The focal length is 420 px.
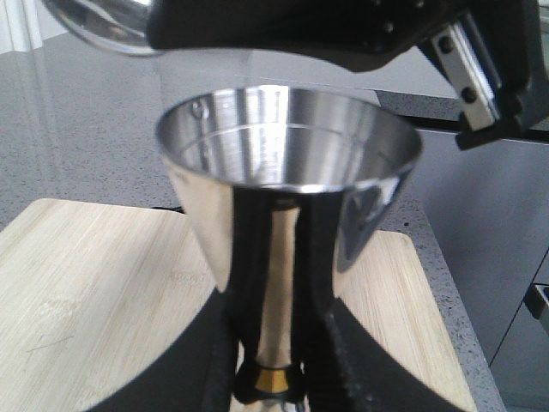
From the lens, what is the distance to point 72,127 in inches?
18.71

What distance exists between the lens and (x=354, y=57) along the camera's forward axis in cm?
12.4

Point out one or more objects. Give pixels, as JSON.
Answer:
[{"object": "gold band", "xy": [272, 378]}]

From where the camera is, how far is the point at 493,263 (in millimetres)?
866

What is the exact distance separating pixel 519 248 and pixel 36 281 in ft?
2.83

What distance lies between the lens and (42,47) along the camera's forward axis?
0.76 metres

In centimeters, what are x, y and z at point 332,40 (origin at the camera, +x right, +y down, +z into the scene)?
(1.6, -4.1, 11.7)

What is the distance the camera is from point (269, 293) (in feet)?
0.25

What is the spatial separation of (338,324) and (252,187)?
0.142 feet

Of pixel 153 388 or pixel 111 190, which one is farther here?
pixel 111 190

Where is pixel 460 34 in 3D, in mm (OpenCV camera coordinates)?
(50, -41, 115)

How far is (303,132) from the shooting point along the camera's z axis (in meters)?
0.10

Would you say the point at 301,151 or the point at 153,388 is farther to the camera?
the point at 301,151

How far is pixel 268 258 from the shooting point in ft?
0.23

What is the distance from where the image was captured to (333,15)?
11.8cm

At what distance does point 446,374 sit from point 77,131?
0.42 meters

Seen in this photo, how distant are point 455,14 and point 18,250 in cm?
26.9

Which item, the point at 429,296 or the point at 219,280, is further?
the point at 429,296
